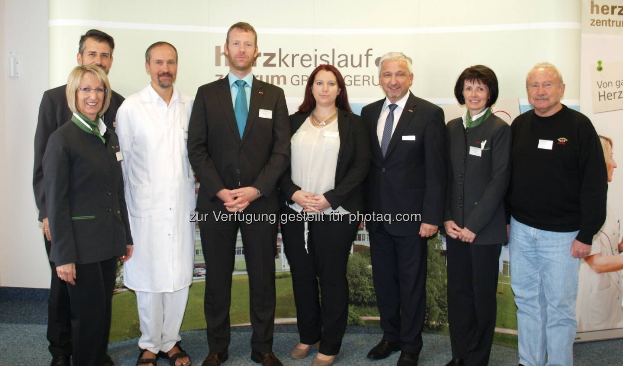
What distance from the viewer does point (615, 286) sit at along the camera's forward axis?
3.79 metres

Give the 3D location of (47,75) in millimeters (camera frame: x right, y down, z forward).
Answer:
(-2519, -1021, 4590)

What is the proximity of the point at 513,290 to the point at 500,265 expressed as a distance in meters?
0.81

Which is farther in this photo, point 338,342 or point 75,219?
point 338,342

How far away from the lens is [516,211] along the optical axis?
300cm

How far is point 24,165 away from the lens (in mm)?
4672

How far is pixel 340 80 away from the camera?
3182 millimetres

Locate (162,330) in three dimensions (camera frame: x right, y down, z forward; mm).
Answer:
(-1026, 1011, 3305)

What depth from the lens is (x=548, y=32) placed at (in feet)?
11.7

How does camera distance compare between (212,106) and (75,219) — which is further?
(212,106)

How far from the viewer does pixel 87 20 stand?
363 centimetres

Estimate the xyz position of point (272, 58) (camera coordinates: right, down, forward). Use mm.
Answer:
(-322, -1025, 3953)

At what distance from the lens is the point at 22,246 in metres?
4.73

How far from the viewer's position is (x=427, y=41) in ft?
12.6

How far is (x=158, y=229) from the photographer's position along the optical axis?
10.2 feet

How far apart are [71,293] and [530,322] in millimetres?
2702

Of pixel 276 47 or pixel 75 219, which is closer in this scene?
pixel 75 219

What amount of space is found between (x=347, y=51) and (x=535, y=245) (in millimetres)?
2060

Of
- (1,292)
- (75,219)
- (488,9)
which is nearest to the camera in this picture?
(75,219)

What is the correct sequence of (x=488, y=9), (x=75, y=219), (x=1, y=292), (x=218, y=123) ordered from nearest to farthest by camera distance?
(x=75, y=219) < (x=218, y=123) < (x=488, y=9) < (x=1, y=292)

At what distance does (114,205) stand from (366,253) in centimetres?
216

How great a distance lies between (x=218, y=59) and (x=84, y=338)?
7.63ft

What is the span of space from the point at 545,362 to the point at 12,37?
17.6ft
